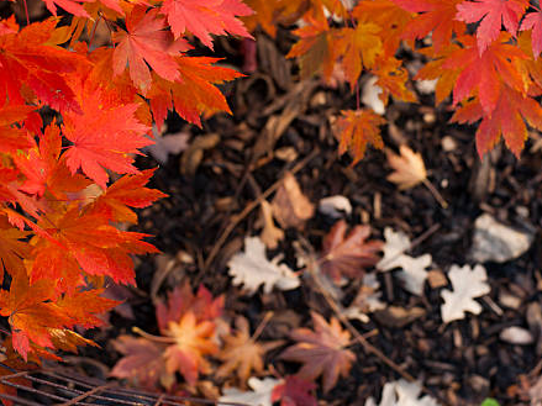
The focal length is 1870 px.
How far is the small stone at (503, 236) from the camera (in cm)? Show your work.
Edge pixels: (471, 239), (532, 239)
Real span ≈ 6.3 cm
Apparent span = 532 − 471 = 61 px
Distance = focal length × real span / apparent span = 1870 × 6.3 / 61 = 193.1 cm
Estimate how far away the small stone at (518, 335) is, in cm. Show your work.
Edge pixels: (500, 332), (533, 340)
Real span ≈ 3.6 cm
Apparent span = √((533 − 500)² + (340 − 332)²) = 34 px
Distance = focal length × real span / apparent span = 1870 × 3.6 / 34 = 198.0 cm
